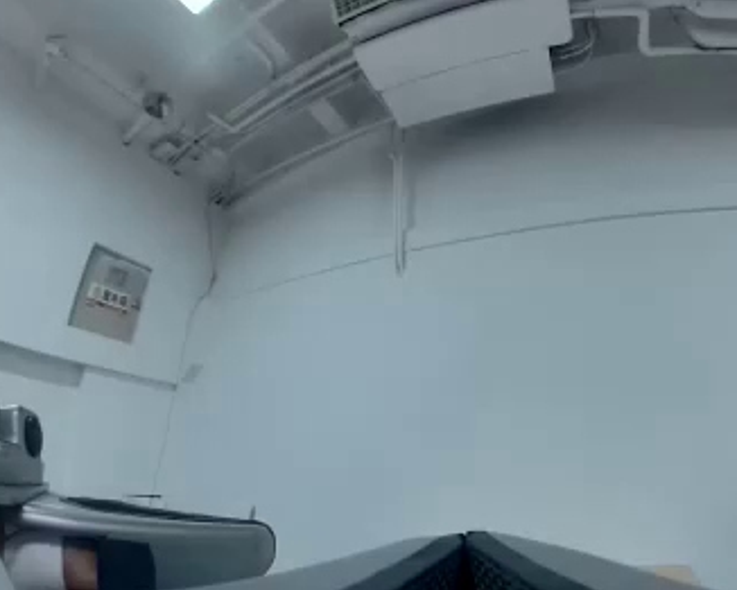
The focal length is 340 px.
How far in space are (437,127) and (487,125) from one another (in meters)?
0.347

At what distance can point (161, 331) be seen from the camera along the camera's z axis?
103.95 inches

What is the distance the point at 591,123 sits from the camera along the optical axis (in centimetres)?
150.8

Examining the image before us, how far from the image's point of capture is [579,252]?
4.134ft

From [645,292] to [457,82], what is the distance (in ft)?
4.333

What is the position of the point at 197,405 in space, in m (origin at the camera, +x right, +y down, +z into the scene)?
(-1.273, 0.745, 2.429)

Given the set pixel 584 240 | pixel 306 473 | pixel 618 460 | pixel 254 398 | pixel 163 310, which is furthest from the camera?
pixel 163 310

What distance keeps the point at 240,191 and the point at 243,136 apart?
61.8cm

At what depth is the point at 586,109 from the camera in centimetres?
156.4

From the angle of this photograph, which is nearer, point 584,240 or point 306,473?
point 584,240

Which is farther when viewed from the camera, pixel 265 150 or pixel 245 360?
pixel 265 150

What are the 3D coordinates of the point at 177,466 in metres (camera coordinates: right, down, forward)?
(-1.490, 1.179, 2.336)

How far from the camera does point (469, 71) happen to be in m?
1.508

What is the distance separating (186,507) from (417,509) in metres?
1.855

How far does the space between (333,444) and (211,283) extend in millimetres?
1994

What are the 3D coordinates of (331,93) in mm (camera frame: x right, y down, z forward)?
(-279, -1258, 2149)

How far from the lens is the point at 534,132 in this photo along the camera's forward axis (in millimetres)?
1687

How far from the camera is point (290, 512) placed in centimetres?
157.0

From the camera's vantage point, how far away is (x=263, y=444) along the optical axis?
73.54 inches

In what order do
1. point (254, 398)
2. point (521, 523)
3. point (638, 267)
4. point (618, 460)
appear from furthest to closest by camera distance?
1. point (254, 398)
2. point (638, 267)
3. point (521, 523)
4. point (618, 460)

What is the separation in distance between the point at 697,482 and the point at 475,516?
82.0 centimetres

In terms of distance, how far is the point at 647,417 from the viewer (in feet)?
2.784

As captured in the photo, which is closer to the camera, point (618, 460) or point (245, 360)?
point (618, 460)
